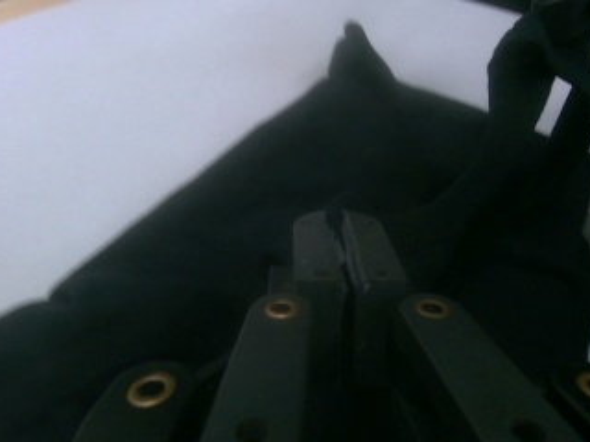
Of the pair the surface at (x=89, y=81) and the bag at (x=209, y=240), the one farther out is the surface at (x=89, y=81).
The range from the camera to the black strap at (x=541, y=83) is 8 in.
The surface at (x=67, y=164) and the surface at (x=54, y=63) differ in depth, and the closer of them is the surface at (x=67, y=164).
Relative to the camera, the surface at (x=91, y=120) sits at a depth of 11 in.
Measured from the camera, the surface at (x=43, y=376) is 6 in away.
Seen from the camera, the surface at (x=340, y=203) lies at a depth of 10 in.
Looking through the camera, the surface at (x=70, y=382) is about 6 in away.
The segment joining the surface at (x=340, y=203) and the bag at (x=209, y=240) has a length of 3 in.
